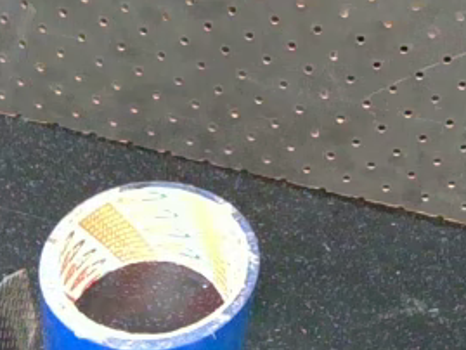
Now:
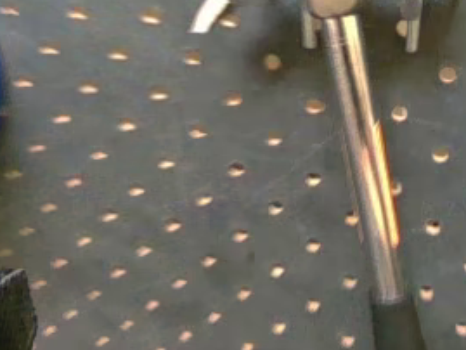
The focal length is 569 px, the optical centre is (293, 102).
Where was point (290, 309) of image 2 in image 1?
[287, 6]
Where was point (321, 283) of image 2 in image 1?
out of view
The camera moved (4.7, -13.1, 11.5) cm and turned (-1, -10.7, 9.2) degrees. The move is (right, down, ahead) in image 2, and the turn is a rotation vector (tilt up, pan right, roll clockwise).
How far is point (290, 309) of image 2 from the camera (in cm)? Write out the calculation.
Same point in image 1: (287, 6)
Lens distortion: small
Without the rotation = (287, 6) rotated by (1, 10.7, -9.2) degrees = (378, -12)
Parallax in y = -12 - 309 = -321 px
Pixels from centre = -12 - 102 = -114 px
Depth = (focal length * move down - pixels from centre * move ahead) / parallax = (569 * (-13.1) - (-114) * 11.5) / (-321) = (-7453.9 - (-1311)) / (-321) = -6142.9 / (-321) = 19.1 cm
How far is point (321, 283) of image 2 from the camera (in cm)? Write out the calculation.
Same point in image 1: out of view, so can't triangulate
Estimated depth ≈ 18.4 cm
